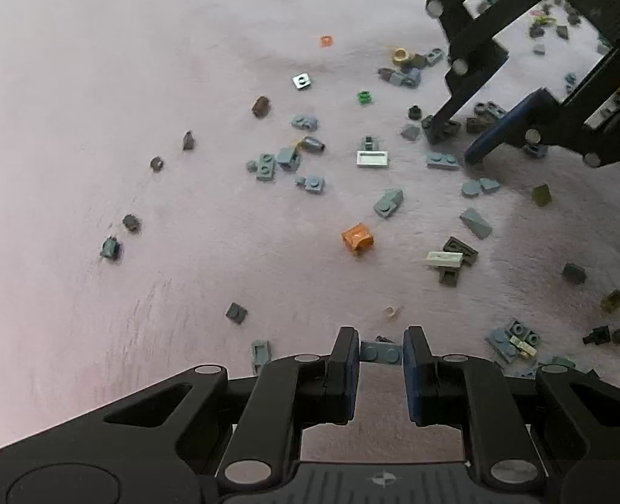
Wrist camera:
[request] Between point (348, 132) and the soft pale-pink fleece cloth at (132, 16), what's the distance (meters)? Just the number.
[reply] 0.249
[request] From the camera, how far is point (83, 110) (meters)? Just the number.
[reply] 0.303
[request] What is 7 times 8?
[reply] 7 times 8 is 56.
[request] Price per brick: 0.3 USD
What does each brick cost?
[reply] 0.3 USD
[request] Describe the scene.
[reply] Many small toy building bricks, mostly gray with a few in orange, green and white, are scattered over a pale pinkish surface. Black gripper jaws at the bottom are around a small gray piece. Another dark gripper or tool reaches in from the upper right.
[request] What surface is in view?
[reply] It is a soft, pale pinkish surface that looks like fabric.
